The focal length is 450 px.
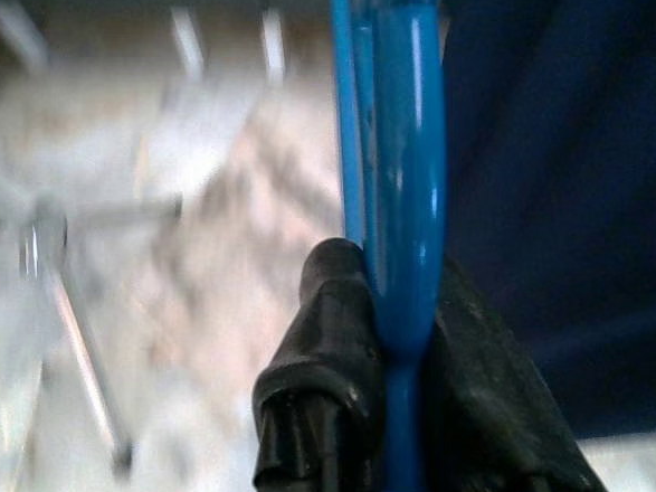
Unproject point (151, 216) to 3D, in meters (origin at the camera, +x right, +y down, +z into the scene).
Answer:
(-0.353, -0.059, 0.889)

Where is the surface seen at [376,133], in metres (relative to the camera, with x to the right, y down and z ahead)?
(0.006, -0.015, 0.060)

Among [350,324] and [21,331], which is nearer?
[350,324]

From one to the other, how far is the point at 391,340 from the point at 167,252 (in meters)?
0.85

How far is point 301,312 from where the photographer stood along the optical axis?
2.62 inches

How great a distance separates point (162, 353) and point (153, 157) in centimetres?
43.0

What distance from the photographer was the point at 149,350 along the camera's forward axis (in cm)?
76.8

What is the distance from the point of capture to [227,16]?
0.83 m

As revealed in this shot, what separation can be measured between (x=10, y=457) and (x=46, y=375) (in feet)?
0.43

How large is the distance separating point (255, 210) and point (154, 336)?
297 mm

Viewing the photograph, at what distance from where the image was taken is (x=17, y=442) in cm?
71.0

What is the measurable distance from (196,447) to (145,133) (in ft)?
2.18

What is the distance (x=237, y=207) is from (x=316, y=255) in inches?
32.59

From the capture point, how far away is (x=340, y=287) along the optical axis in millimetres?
68

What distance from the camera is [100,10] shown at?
2.733 feet

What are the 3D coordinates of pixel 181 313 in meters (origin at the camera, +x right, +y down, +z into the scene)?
(-0.261, 0.120, 0.795)

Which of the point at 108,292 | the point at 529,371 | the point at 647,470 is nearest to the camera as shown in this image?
the point at 529,371

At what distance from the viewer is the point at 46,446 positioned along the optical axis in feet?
2.31

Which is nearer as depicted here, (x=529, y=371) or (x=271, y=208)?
(x=529, y=371)

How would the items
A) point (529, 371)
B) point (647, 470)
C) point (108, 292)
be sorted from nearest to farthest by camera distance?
point (529, 371) < point (647, 470) < point (108, 292)

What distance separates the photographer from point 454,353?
59 mm

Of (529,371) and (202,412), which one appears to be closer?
(529,371)

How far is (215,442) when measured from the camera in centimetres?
69.6
